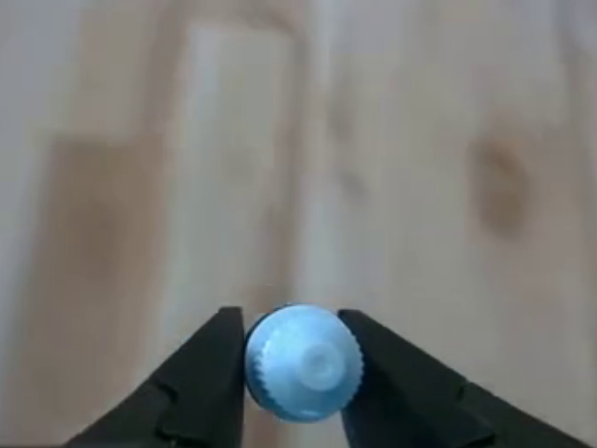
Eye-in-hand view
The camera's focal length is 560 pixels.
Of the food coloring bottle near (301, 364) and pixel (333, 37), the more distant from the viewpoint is pixel (333, 37).
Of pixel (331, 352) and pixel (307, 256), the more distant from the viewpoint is pixel (307, 256).
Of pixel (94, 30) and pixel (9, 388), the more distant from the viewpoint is pixel (94, 30).
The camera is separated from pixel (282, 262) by 17.6 cm.
